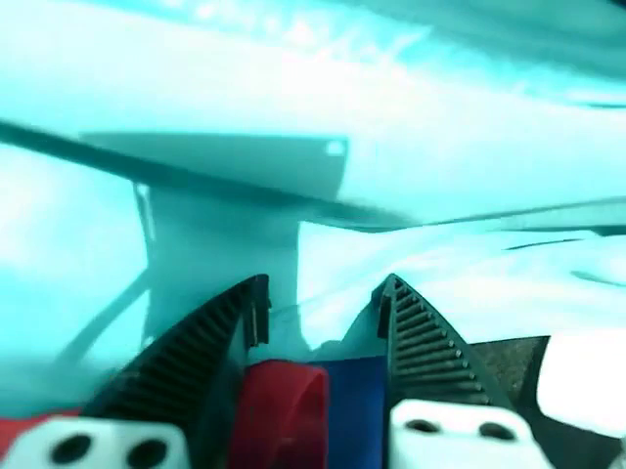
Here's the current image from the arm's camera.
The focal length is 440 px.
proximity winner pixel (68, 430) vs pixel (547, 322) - pixel (68, 430)
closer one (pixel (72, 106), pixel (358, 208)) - pixel (72, 106)
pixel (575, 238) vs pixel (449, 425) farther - pixel (575, 238)
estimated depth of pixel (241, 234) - 12.9 centimetres
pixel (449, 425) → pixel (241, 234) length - 7.7 centimetres
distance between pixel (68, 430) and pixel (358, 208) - 9.2 centimetres
